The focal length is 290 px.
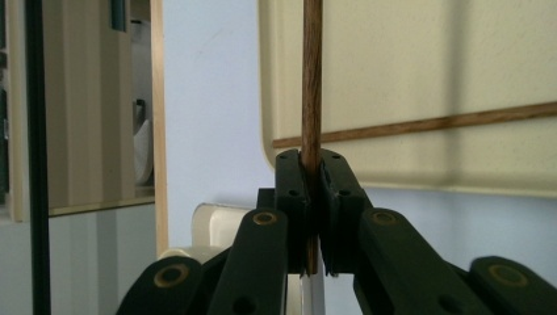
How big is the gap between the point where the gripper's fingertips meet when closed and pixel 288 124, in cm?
11.0

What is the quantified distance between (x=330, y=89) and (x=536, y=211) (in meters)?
0.12

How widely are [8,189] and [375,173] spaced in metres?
1.57

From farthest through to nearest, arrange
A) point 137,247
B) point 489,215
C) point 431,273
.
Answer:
point 137,247, point 489,215, point 431,273

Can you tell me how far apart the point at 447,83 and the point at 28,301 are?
4.694 ft

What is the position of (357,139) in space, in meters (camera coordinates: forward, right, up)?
(0.177, 0.049, 0.011)

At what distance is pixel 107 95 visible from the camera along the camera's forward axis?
49.52 inches

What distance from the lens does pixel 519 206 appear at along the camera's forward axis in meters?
0.12

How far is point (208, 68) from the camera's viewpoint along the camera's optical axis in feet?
1.00

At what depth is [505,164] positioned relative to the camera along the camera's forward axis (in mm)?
125

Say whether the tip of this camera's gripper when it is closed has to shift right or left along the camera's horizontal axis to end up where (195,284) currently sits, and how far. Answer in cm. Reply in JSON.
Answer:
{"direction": "left", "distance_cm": 2.5}

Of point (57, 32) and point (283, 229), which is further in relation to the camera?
point (57, 32)

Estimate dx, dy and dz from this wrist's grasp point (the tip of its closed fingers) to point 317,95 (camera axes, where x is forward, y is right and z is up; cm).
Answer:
(-2.3, 0.2, 2.7)

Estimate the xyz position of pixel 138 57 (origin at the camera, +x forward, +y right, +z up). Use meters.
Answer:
(2.082, -1.033, 0.733)

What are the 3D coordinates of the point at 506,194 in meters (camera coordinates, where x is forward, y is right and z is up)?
(0.127, 0.102, -0.017)

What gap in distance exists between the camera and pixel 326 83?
0.19 m

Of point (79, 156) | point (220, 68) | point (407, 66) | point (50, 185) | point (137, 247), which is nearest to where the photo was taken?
point (407, 66)

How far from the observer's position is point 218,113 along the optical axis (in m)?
0.29

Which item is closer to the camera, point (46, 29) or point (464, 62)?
point (464, 62)

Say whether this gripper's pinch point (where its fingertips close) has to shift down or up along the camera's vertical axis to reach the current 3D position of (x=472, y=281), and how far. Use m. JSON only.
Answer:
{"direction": "down", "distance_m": 0.017}

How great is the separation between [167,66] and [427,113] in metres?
0.34

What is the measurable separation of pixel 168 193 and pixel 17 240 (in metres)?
1.03

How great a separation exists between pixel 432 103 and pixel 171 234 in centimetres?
34.7

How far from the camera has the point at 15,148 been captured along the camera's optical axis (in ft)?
3.31

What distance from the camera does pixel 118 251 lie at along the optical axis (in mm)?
1227

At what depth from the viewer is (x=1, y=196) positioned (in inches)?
54.22

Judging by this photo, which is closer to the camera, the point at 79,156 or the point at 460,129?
the point at 460,129
